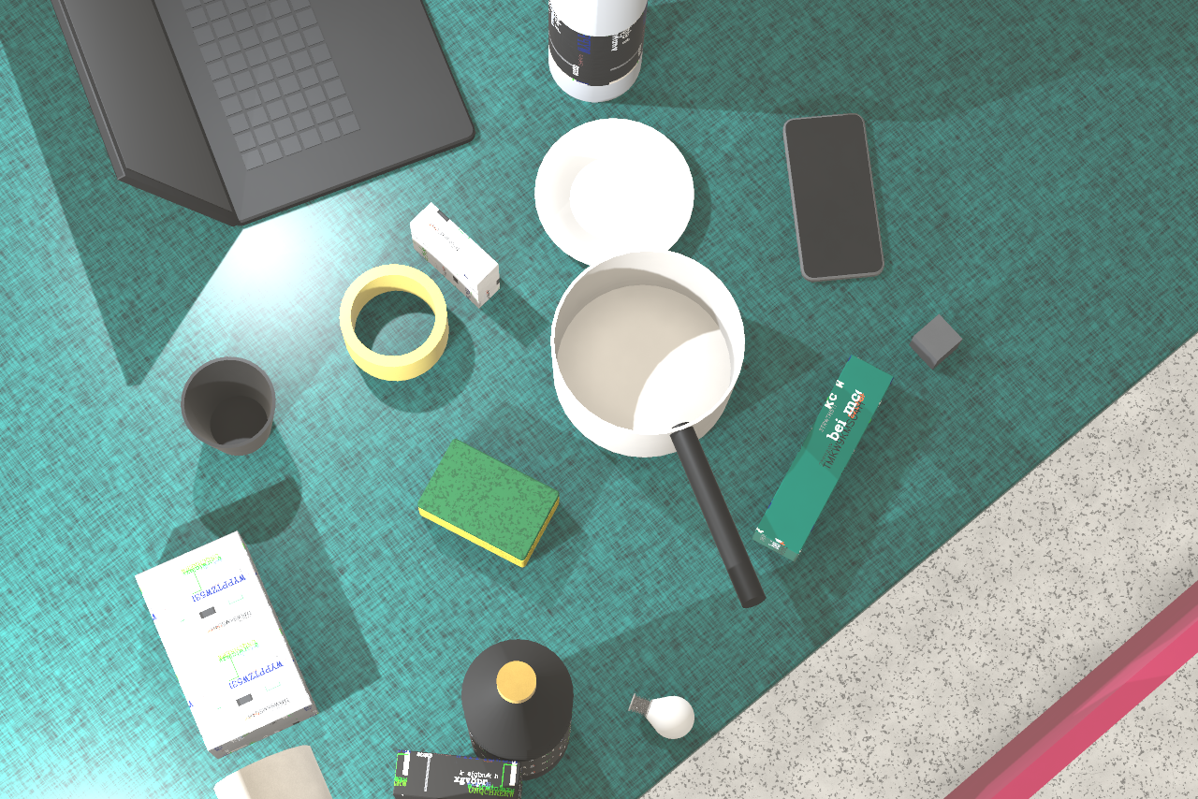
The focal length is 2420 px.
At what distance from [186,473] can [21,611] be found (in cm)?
18.8

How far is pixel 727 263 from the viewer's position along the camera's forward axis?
223.3 cm

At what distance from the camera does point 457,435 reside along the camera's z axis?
218.6cm

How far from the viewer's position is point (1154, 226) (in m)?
2.251

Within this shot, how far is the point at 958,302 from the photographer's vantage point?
7.311 ft

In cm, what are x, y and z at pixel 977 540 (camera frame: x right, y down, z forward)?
(44.2, 16.5, 282.7)

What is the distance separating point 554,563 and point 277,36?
1.845 feet

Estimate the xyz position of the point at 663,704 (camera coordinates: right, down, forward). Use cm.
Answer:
(5.6, 26.5, 209.6)

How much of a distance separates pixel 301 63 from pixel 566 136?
25.8 cm

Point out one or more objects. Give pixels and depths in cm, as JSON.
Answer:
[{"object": "bulb", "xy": [666, 715], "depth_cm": 209.0}, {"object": "phone", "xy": [833, 197], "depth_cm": 224.3}]

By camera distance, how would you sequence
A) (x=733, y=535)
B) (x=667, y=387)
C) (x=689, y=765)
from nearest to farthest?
(x=733, y=535) → (x=667, y=387) → (x=689, y=765)

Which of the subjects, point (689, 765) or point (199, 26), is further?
point (689, 765)

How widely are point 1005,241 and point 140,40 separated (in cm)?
81.4

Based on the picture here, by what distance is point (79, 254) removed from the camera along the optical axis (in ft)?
7.286

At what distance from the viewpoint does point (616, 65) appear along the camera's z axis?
219.2 cm

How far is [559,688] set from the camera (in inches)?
73.85

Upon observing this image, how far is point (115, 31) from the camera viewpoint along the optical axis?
2.142 m

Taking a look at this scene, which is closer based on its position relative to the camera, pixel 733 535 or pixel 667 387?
pixel 733 535
